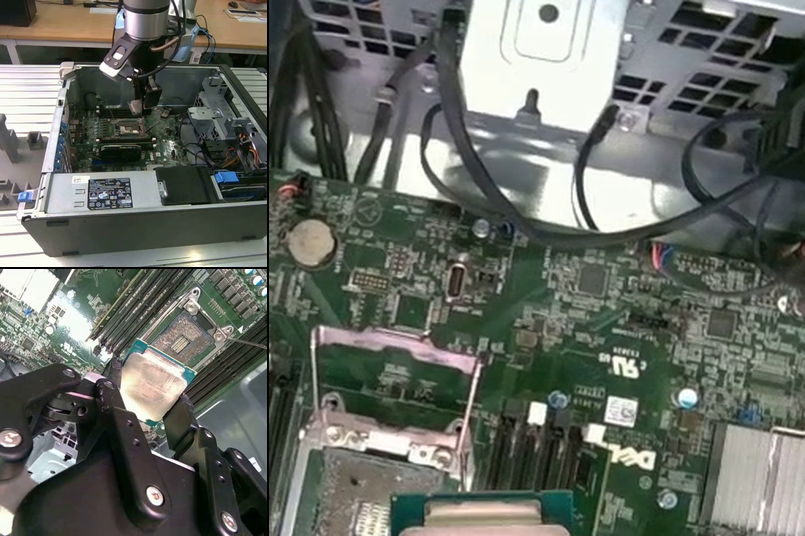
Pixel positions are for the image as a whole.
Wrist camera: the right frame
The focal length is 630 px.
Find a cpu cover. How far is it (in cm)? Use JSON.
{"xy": [391, 375], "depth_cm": 27.1}
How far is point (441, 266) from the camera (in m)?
0.274
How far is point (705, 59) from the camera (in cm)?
23.5
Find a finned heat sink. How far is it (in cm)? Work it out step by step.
Pixel: (764, 479)
Edges: (758, 535), (775, 432)
Size in pixels = √((775 − 758)² + (535 − 432)²) = 104 px
Real size ≈ 4.2 cm
Distance = focal length × real size / size in pixels = 630 × 4.2 / 104 = 25.4 cm
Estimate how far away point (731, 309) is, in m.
0.271
